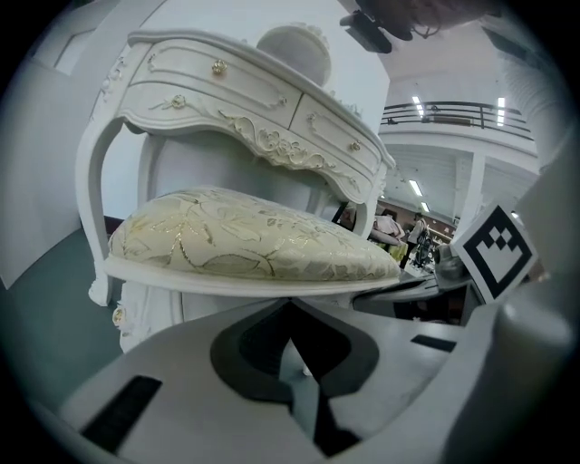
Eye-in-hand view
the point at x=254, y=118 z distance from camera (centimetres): 24.9
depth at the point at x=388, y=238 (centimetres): 62.3
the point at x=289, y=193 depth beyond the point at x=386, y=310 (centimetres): 65.3
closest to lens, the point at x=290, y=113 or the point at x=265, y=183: point at x=290, y=113
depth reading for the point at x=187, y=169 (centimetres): 49.6
